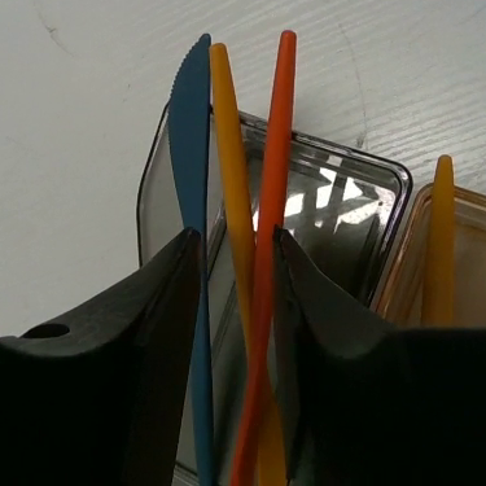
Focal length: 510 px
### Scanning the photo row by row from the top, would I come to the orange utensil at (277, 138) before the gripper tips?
yes

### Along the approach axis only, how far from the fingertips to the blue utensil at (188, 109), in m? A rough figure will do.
approximately 0.04 meters

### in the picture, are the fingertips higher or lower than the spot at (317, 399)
higher

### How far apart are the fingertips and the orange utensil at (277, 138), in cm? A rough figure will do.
approximately 3 centimeters

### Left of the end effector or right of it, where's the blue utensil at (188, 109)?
left

